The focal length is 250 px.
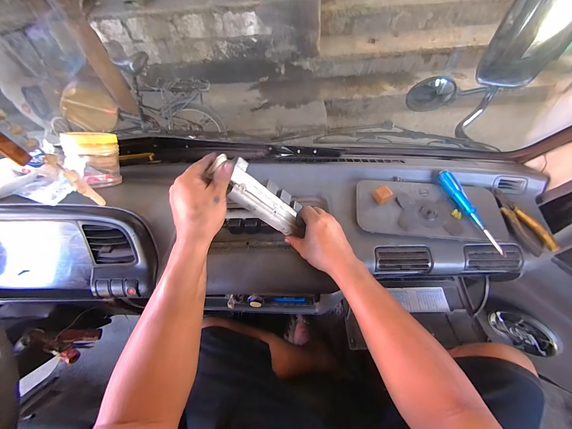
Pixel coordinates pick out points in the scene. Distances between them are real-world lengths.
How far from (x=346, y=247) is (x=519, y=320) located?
0.74m

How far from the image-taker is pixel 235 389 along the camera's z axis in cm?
50.6

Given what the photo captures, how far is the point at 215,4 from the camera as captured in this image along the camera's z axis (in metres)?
2.15

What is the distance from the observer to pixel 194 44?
238.6cm

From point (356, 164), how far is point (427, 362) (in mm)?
407

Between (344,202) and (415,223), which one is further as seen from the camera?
(344,202)

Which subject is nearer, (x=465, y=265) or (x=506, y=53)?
(x=465, y=265)

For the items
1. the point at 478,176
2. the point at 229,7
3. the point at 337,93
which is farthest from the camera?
the point at 337,93

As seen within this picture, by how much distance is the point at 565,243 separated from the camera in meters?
0.59

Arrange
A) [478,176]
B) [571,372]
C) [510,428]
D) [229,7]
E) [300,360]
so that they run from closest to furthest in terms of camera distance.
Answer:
[510,428]
[478,176]
[300,360]
[571,372]
[229,7]

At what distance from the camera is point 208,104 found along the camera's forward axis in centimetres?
253.5

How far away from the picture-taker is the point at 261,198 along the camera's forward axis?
47.0cm

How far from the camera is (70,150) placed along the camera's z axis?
0.51 m

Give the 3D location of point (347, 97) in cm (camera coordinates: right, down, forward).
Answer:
(61.9, -118.6, 257.4)

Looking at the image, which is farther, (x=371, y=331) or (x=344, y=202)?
(x=344, y=202)

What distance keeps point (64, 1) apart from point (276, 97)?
1630 millimetres

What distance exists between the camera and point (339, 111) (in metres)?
2.59

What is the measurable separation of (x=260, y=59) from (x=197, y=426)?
9.344ft

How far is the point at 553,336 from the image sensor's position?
2.336 feet

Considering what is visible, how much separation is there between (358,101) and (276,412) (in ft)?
8.76

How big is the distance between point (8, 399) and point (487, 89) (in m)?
1.33

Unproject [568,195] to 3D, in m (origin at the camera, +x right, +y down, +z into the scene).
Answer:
(0.592, -0.040, 0.534)

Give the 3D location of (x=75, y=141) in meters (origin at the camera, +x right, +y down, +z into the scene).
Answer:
(-0.412, -0.143, 0.497)
